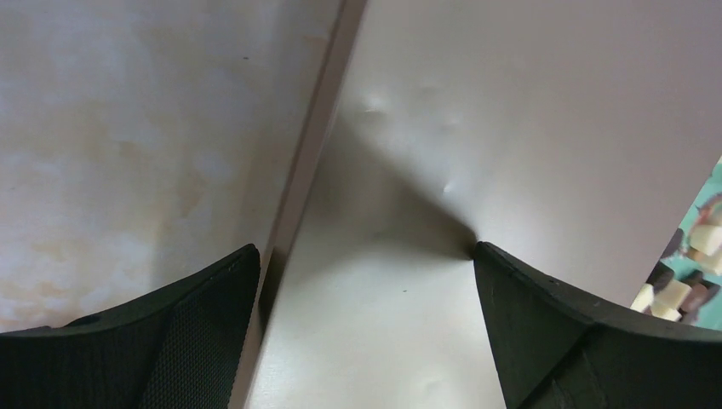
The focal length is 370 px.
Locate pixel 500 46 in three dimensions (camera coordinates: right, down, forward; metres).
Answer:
(0.049, -0.058, 0.135)

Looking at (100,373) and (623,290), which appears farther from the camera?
(623,290)

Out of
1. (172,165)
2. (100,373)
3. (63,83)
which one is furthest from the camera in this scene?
(172,165)

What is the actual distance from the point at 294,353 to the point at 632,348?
11.5 cm

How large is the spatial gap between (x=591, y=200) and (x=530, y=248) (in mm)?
37

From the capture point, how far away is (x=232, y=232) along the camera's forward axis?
0.179 metres

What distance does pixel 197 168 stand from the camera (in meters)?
0.162

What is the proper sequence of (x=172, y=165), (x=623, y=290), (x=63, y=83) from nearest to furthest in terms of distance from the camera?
(x=63, y=83), (x=172, y=165), (x=623, y=290)

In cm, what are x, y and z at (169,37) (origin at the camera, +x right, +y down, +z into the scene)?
(-7.7, -6.4, 14.1)

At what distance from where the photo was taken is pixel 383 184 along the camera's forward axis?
0.135m

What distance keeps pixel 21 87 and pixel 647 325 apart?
196mm

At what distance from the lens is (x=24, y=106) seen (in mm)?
131

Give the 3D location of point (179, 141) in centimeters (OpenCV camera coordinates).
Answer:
(-8.0, -2.7, 15.5)

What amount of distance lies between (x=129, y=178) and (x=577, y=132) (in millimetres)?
190

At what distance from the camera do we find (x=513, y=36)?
0.136m

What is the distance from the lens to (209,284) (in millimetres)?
101

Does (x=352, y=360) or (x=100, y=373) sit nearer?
(x=100, y=373)

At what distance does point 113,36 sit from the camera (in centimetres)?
13.4

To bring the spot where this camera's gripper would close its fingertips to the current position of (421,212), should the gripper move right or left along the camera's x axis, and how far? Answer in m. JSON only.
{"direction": "right", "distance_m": 0.021}

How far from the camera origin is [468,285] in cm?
15.8

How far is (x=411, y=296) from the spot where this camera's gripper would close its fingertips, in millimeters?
26

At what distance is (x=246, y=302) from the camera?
0.131 meters

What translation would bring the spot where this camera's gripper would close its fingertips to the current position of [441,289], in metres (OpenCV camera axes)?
(0.031, 0.016, 0.005)

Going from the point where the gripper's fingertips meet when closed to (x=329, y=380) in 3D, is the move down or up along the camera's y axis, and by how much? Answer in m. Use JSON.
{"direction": "down", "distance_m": 0.053}

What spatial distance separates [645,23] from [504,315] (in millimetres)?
137

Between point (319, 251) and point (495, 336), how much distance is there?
68 millimetres

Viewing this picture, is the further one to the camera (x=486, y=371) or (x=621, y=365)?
(x=486, y=371)
